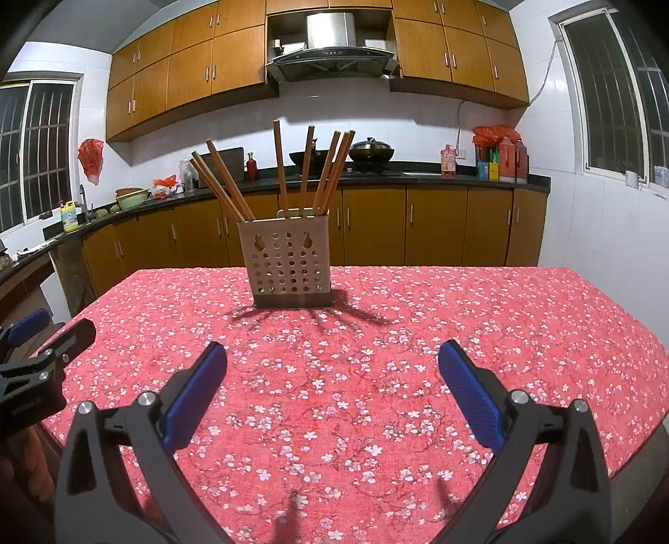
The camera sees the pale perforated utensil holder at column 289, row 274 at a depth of 15.0 inches.
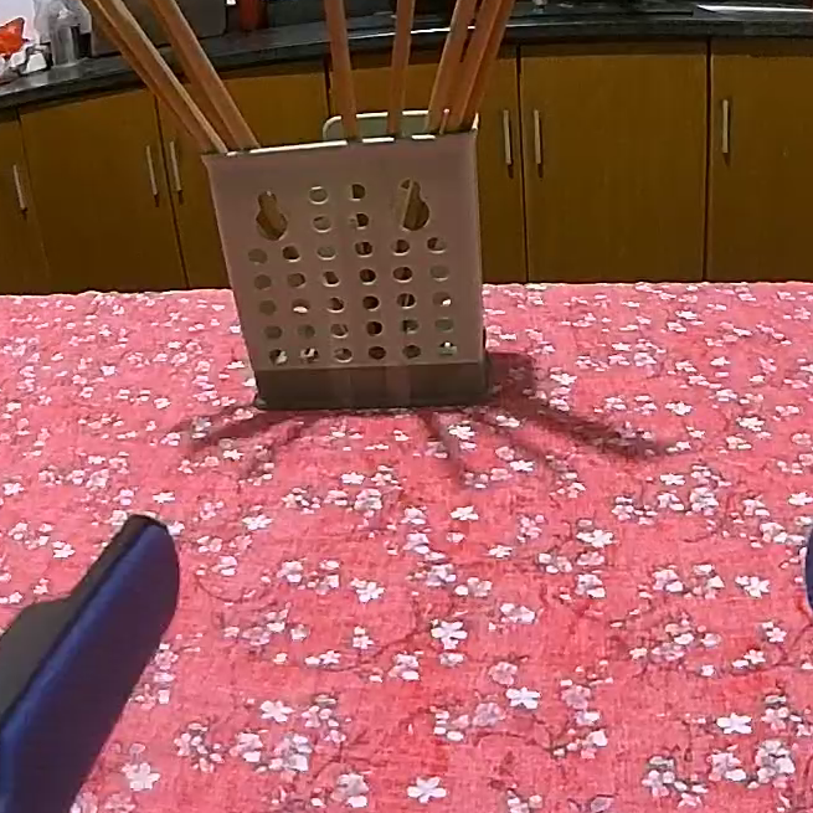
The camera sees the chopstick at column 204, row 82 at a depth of 12.4 inches.
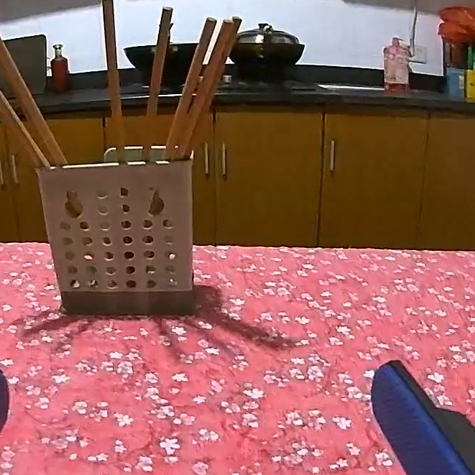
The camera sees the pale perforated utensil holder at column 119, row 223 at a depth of 14.5 inches.
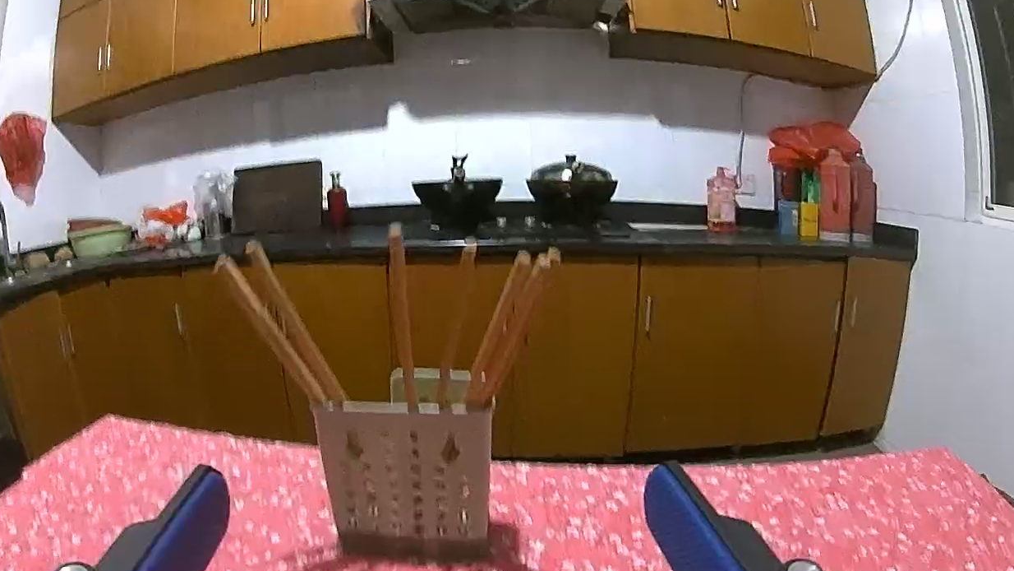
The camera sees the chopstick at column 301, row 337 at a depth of 12.6 inches.
